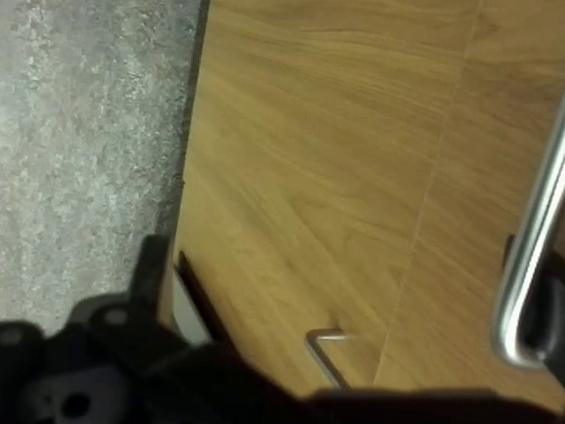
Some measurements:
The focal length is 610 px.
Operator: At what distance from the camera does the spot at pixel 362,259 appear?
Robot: The spot at pixel 362,259 sits about 43.6 centimetres away.
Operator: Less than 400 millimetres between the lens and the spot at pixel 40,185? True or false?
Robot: False
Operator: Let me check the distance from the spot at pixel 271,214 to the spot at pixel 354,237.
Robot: It's about 15.1 centimetres.
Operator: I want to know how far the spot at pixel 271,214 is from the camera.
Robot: 58.5 centimetres or so.
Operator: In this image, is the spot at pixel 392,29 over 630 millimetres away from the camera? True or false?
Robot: False
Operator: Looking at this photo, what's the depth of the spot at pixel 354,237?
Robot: The depth is 44.8 centimetres.
